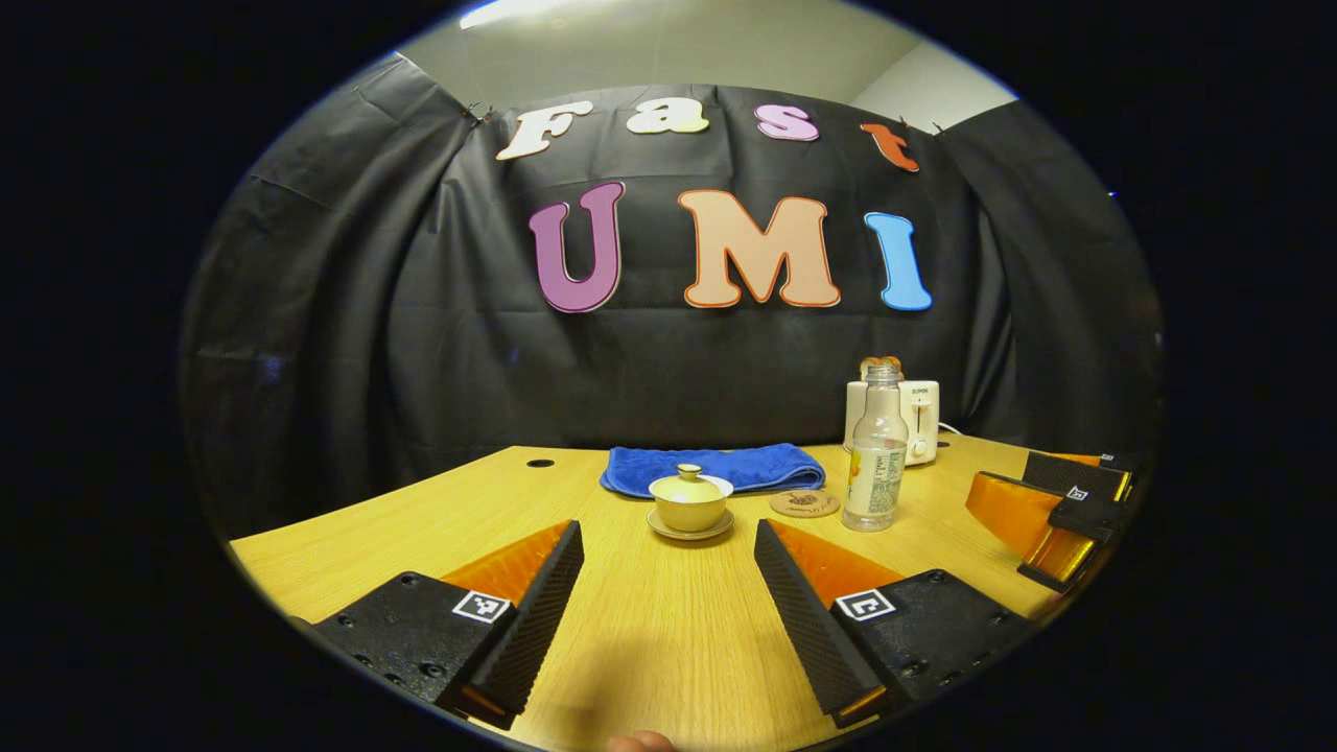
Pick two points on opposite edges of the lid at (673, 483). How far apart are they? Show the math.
Real size ≈ 5.7 cm
Edges: (652, 483), (711, 483)
Size in the image = 711 - 652 = 59 px
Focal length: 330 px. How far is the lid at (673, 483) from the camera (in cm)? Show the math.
Distance from the camera = focal length × real size / size in the image = 330 × 5.7 / 59 = 31.9 cm
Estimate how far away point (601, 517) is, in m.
0.354
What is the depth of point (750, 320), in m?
0.660
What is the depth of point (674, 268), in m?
0.663
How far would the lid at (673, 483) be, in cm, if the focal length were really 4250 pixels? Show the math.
Distance from the camera = focal length × real size / size in the image = 4250 × 5.7 / 59 = 410.6 cm
